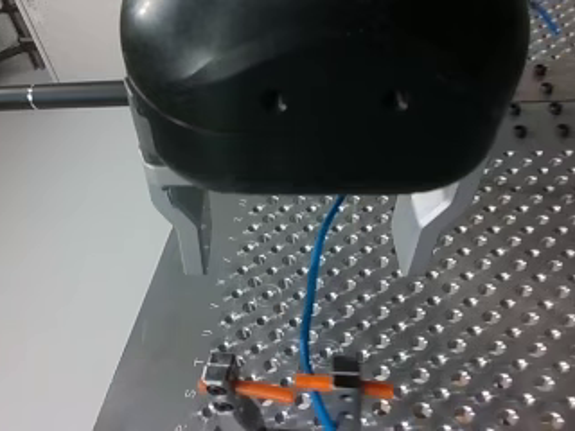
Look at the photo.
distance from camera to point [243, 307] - 343 mm
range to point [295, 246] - 375 mm
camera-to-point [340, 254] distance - 365 mm
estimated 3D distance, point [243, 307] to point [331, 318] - 56 mm
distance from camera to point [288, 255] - 370 mm
